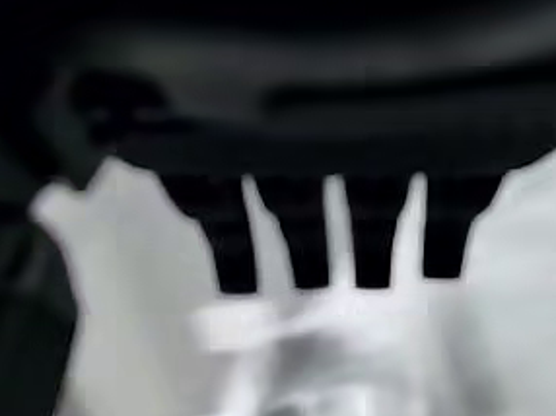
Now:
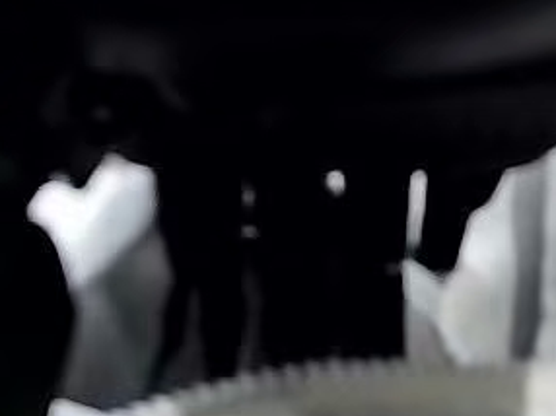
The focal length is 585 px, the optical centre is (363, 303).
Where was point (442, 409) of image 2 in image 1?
out of view
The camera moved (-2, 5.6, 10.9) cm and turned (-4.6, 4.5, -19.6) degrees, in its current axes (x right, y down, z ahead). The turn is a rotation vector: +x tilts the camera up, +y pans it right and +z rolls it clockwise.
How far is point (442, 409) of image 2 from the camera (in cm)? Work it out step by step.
Same point in image 1: out of view, so can't triangulate
Depth ≈ 9.6 cm
